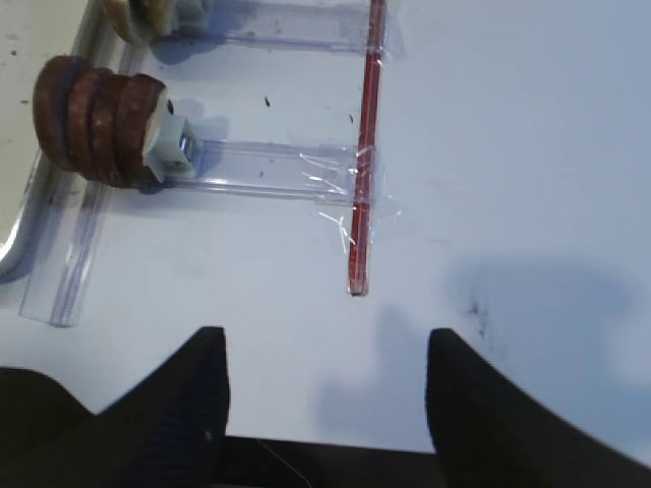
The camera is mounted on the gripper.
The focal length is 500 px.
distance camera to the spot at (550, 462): 3 inches.
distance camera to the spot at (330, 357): 11 inches.
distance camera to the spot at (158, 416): 3 inches.
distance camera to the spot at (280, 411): 10 inches.
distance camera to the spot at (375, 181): 12 inches.
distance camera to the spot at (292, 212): 12 inches.
